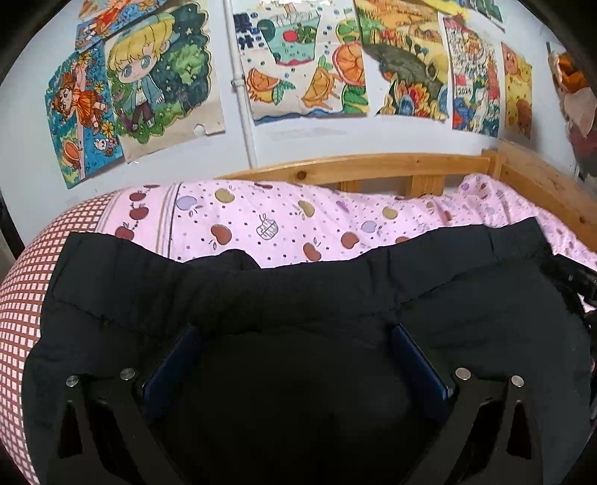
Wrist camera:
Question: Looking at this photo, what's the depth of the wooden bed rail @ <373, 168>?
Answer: about 45.0 cm

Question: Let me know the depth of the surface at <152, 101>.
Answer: about 32.8 cm

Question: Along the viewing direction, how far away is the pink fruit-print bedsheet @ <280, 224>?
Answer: about 21.8 cm

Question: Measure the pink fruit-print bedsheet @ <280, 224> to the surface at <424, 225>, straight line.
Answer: about 18.1 cm

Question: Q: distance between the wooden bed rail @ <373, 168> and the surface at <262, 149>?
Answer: about 24.4 cm

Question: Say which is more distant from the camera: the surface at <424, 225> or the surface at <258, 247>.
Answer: the surface at <424, 225>

